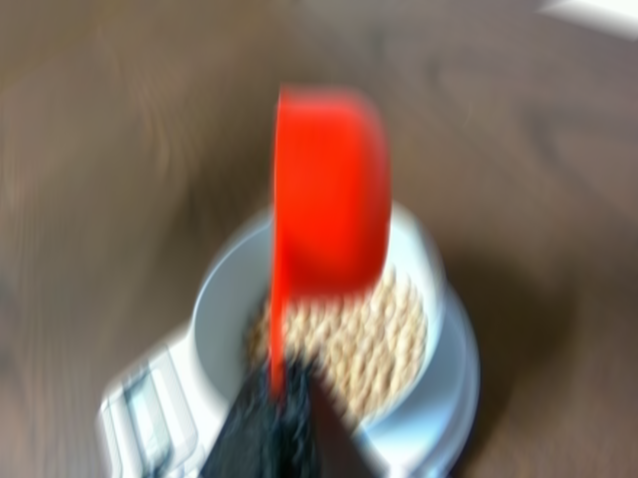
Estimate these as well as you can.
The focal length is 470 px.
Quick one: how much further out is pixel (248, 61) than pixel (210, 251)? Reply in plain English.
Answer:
Around 152 millimetres deeper.
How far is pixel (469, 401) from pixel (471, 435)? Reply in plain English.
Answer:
It's about 23 millimetres.
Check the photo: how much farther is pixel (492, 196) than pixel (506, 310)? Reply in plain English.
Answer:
Around 47 millimetres, I think.
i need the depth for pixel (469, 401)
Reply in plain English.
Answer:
Estimated at 234 millimetres.
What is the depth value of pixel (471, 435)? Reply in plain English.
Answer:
The depth is 244 millimetres.
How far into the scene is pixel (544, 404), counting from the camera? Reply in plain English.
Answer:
Depth: 243 millimetres.
